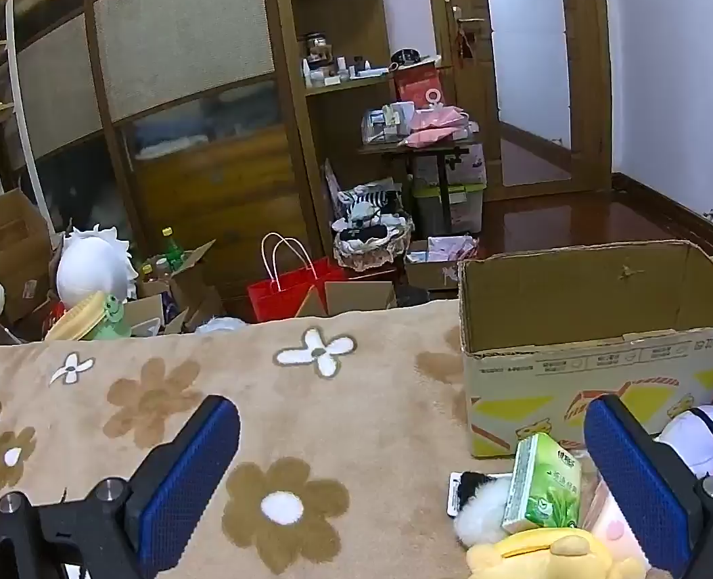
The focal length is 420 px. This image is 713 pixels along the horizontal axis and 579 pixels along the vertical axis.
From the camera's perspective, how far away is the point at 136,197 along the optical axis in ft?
4.608

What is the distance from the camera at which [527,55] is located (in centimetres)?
166.9

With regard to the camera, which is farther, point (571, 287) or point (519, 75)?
point (519, 75)

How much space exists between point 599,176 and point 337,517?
2.236m

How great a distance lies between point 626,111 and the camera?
167.6cm

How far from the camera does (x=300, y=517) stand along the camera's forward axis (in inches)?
11.59

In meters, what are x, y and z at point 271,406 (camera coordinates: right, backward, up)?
(-0.090, -0.418, -0.121)

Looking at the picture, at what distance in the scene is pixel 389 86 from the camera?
1.413 metres

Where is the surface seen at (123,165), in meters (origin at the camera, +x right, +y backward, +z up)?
(-0.867, -1.310, 0.439)

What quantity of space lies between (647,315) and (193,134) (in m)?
1.467

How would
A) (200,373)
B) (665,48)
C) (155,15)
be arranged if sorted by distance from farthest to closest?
(665,48), (155,15), (200,373)

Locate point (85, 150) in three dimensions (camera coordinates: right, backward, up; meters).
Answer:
(-1.098, -1.339, 0.531)

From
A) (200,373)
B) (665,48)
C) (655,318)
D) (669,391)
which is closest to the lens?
(669,391)

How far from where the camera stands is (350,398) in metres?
0.408

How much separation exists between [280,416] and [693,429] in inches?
14.49

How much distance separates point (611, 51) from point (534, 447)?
87.08 inches

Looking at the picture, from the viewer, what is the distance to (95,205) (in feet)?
4.929

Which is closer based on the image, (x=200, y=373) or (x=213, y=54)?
(x=200, y=373)

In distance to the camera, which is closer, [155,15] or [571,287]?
[571,287]

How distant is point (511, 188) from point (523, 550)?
6.752 feet

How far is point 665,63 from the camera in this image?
124.7cm

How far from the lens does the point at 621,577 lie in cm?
15.3

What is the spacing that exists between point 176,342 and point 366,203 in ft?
3.182
